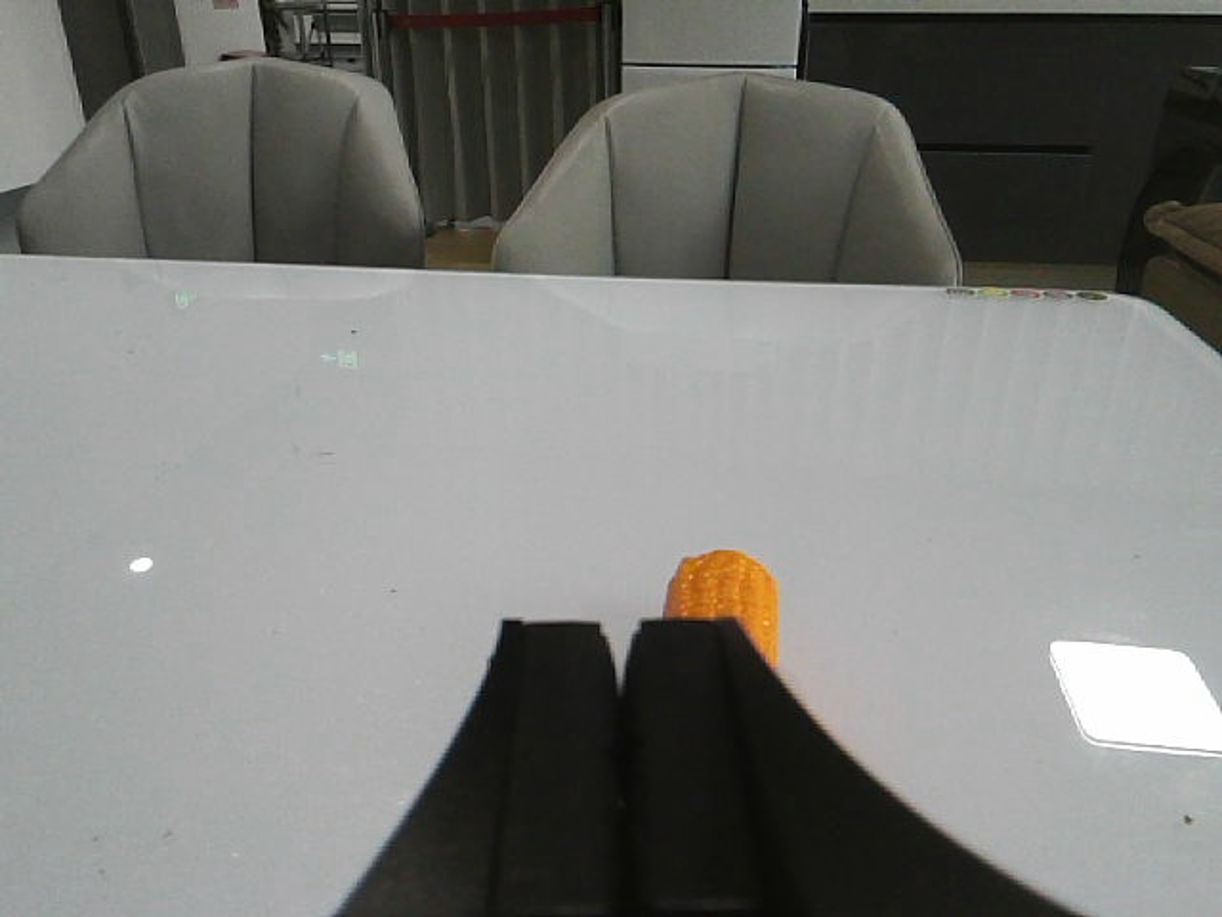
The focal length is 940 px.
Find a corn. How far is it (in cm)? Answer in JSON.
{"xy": [726, 595], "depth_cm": 36.7}
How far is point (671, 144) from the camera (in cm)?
104.6
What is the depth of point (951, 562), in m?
0.465
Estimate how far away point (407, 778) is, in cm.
33.9
